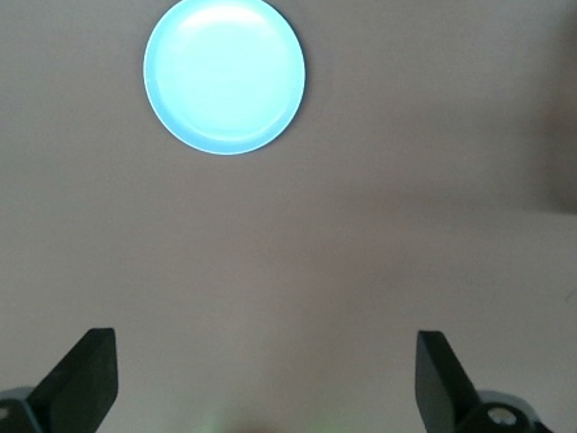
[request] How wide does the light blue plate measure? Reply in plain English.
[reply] Around 185mm, I'd say.
